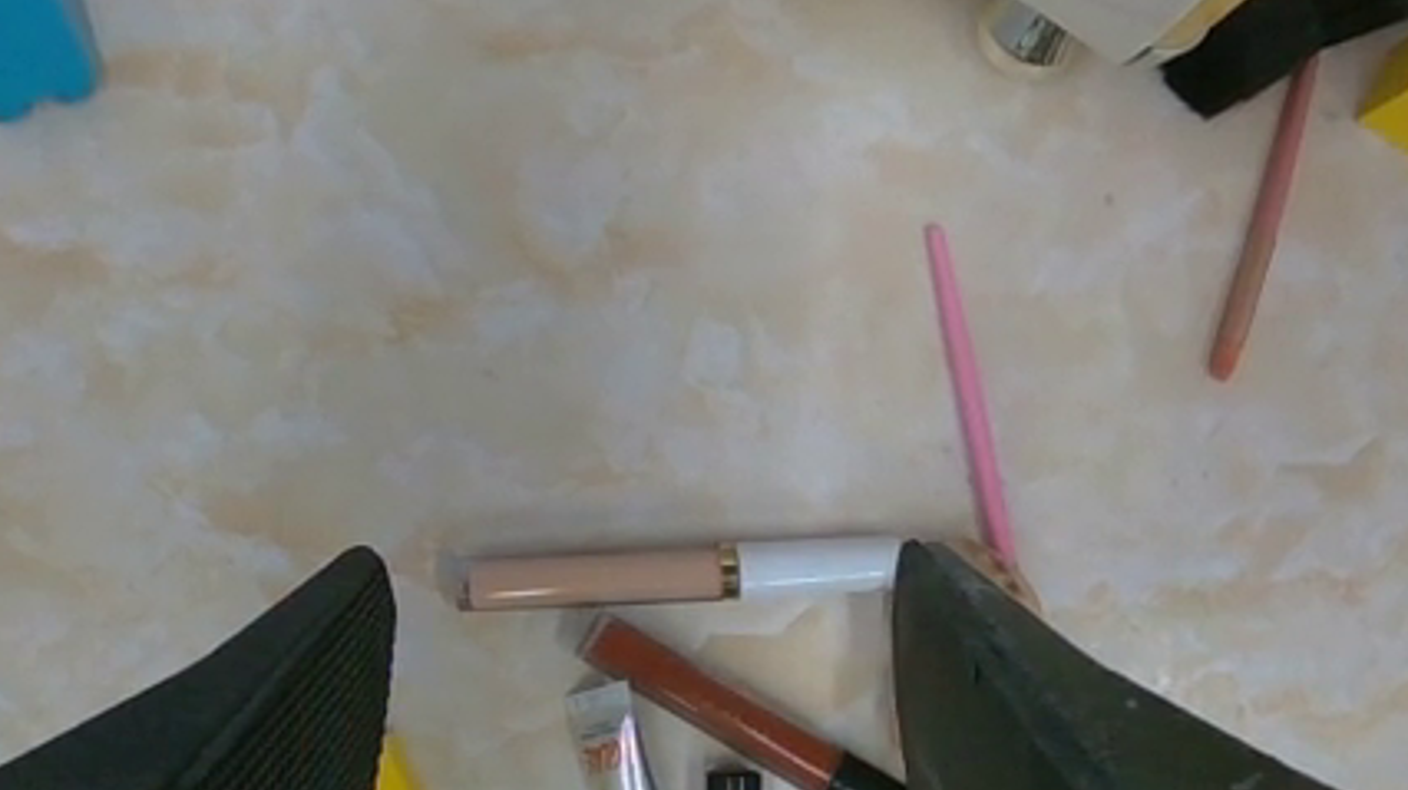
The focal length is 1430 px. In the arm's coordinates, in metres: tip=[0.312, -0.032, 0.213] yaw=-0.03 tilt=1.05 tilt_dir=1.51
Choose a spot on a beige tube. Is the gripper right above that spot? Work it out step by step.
Beige tube: pixel (682, 573)
Spot straight below the gripper: (600, 620)
Gap right in the image ≈ 0.019 m
Gap up in the image ≈ 0.011 m
Image right, in the arm's axes = (cos(yaw), sin(yaw)) = (cos(-0.03), sin(-0.03)) = (1.000, -0.030)
Image up, in the arm's axes = (-sin(yaw), cos(yaw)) = (0.030, 1.000)
Move = gap right × image right + gap up × image up = 0.019 × (1.000, -0.030) + 0.011 × (0.030, 1.000) = (0.019, 0.010) m
Target = tip + move = (0.312, -0.032) + (0.019, 0.010) = (0.331, -0.022) m
Length of the move = √(0.019² + 0.010²) = 0.021 m
Lined up (within 0.02 m)? 0.021 ≥ 0.02, so no
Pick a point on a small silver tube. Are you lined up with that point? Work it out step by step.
Small silver tube: pixel (603, 705)
Spot straight below the gripper: (600, 620)
Gap right in the image ≈ 0.001 m
Gap up in the image ≈ -0.020 m
Image right, in the arm's axes = (cos(yaw), sin(yaw)) = (cos(-0.03), sin(-0.03)) = (1.000, -0.030)
Image up, in the arm's axes = (-sin(yaw), cos(yaw)) = (0.030, 1.000)
Move = gap right × image right + gap up × image up = 0.001 × (1.000, -0.030) + (-0.020) × (0.030, 1.000) = (0.000, -0.020) m
Target = tip + move = (0.312, -0.032) + (0.000, -0.020) = (0.312, -0.052) m
Length of the move = √(0.000² + (-0.020)²) = 0.02000 m
Lined up (within 0.02 m)? 0.02000 ≥ 0.02, so no
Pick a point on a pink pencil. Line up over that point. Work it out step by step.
Pink pencil: pixel (943, 276)
Spot straight below the gripper: (600, 620)
Gap right in the image ≈ 0.086 m
Gap up in the image ≈ 0.085 m
Image right, in the arm's axes = (cos(yaw), sin(yaw)) = (cos(-0.03), sin(-0.03)) = (1.000, -0.030)
Image up, in the arm's axes = (-sin(yaw), cos(yaw)) = (0.030, 1.000)
Move = gap right × image right + gap up × image up = 0.086 × (1.000, -0.030) + 0.085 × (0.030, 1.000) = (0.089, 0.082) m
Target = tip + move = (0.312, -0.032) + (0.089, 0.082) = (0.401, 0.050) m
Length of the move = √(0.089² + 0.082²) = 0.121 m
Lined up before moving (within 0.02 m)? 0.121 ≥ 0.02, so no
